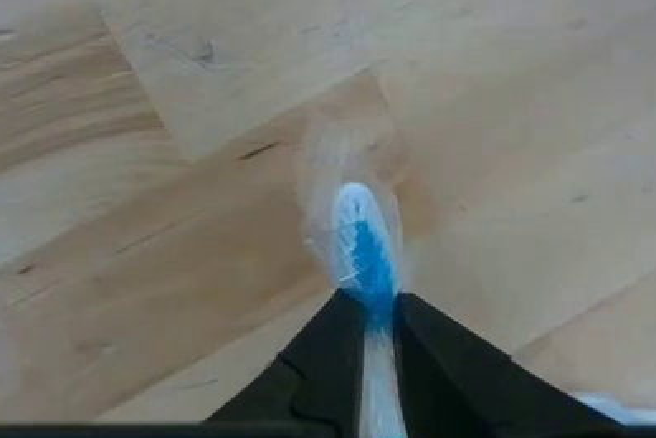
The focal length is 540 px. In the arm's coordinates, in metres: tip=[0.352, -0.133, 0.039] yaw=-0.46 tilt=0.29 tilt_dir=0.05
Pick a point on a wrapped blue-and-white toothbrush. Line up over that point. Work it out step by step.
Wrapped blue-and-white toothbrush: at (364, 268)
Where the gripper would land: (343, 275)
Offset right in the picture ≈ 0.005 m
Offset up in the picture ≈ 0.001 m
Picture right, in the arm's axes = (cos(yaw), sin(yaw)) = (cos(-0.46), sin(-0.46)) = (0.896, -0.444)
Picture up, in the arm's axes = (-sin(yaw), cos(yaw)) = (0.444, 0.896)
Move = offset right × picture right + offset up × picture up = 0.005 × (0.896, -0.444) + 0.001 × (0.444, 0.896) = (0.005, -0.001) m
Goal = tip + move = (0.352, -0.133) + (0.005, -0.001) = (0.357, -0.134) m
Distance to move = √(0.005² + (-0.001)²) = 0.005 m
Lined up before the move (within 0.02 m)? 0.005 < 0.02, so yes
